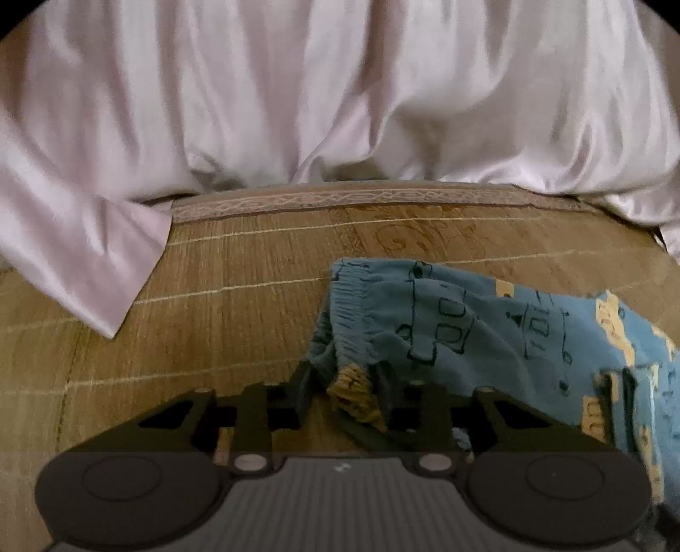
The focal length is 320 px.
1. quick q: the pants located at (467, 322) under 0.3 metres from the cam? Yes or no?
Yes.
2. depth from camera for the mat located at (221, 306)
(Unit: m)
0.217 metres.
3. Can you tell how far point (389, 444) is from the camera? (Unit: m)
0.145 metres.
